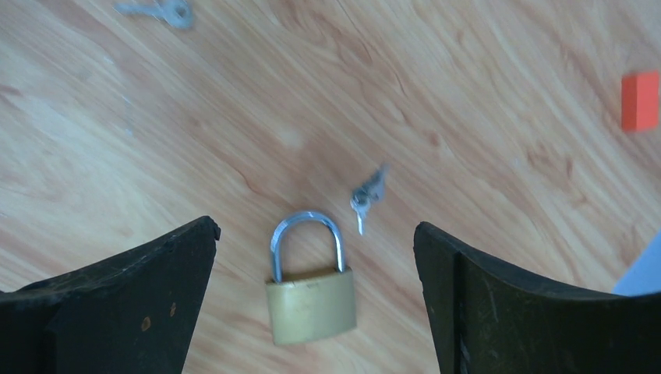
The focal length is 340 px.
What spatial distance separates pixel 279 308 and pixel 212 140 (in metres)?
0.132

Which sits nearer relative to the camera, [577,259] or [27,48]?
[27,48]

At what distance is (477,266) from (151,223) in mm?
217

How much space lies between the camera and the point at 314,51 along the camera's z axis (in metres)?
0.239

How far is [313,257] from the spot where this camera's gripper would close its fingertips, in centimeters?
12.1

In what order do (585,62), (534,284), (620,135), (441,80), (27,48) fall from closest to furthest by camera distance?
(534,284) < (27,48) < (441,80) < (585,62) < (620,135)

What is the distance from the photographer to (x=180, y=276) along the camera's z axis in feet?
0.373

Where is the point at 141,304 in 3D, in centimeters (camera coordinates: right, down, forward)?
(-5.1, 3.3, 9.1)

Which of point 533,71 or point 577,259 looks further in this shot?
point 577,259

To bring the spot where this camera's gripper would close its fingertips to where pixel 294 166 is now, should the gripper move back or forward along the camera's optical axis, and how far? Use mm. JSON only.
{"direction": "forward", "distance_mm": 100}

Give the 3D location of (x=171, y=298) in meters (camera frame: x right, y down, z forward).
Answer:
(-0.050, 0.037, 0.107)

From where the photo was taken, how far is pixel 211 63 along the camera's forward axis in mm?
226

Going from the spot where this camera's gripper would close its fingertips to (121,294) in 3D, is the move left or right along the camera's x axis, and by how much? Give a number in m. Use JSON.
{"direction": "left", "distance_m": 0.045}

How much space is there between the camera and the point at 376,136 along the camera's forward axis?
260 mm

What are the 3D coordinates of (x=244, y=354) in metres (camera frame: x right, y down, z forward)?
(-0.066, 0.134, 0.264)

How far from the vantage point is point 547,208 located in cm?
30.8

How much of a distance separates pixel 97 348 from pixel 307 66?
209 millimetres

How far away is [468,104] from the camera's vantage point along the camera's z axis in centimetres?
27.3

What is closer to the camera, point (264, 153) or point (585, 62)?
point (264, 153)

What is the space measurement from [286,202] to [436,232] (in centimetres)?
14.8

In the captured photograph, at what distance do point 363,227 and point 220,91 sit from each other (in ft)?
0.484

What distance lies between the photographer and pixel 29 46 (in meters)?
0.201

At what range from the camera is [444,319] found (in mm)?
108

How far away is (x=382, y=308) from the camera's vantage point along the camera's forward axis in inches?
11.24

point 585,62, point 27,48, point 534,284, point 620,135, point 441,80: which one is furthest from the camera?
point 620,135

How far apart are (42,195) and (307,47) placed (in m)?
0.202

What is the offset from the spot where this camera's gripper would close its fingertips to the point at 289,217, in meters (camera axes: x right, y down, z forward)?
(-0.022, 0.006, 0.099)
